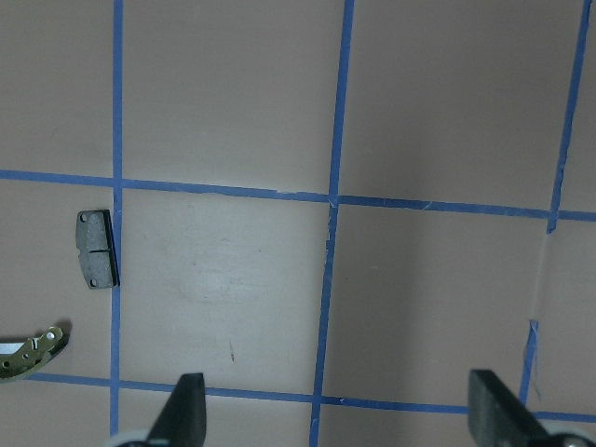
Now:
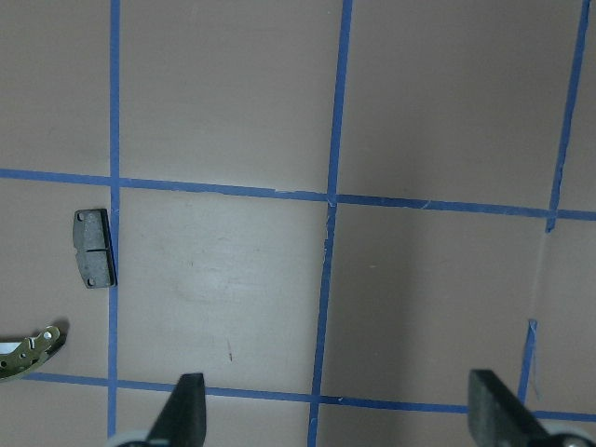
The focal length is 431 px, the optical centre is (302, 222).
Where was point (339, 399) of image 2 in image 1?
[340, 399]
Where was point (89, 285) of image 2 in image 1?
[92, 286]
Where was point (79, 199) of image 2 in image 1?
[82, 200]
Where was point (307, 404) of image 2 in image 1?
[309, 405]
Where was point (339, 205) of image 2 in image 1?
[340, 206]
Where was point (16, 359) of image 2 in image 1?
[19, 360]
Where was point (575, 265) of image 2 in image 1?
[576, 266]
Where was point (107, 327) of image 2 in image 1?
[109, 327]
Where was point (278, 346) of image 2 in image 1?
[280, 347]
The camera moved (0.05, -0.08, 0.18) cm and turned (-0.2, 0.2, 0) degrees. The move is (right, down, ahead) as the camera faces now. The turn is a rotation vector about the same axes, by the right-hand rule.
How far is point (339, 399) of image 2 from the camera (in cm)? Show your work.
Same point in image 1: (340, 399)
Lens distortion: small
Without the rotation = (340, 399) rotated by (0.2, -0.2, 0) degrees = (338, 397)
Disparity in y = 397 - 399 = -2 px, too small to triangulate
Estimated depth ≈ 51.0 cm
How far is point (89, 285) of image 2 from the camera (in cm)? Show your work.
Same point in image 1: (92, 286)
Lens distortion: small
Without the rotation = (92, 286) rotated by (0.2, -0.2, 0) degrees = (90, 285)
Disparity in x = 90 - 89 = 1 px, too small to triangulate
Estimated depth ≈ 48.5 cm
